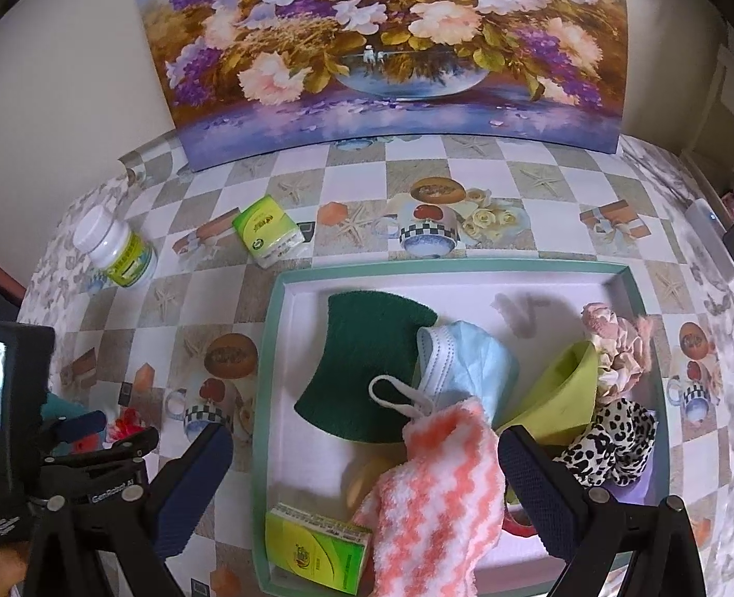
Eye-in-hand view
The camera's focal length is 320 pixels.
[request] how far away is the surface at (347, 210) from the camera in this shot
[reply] around 0.299m
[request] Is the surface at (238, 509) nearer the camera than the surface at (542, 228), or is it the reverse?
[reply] the surface at (238, 509)
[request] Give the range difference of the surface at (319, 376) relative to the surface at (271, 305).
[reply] around -0.031m
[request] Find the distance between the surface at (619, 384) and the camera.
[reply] around 0.166m
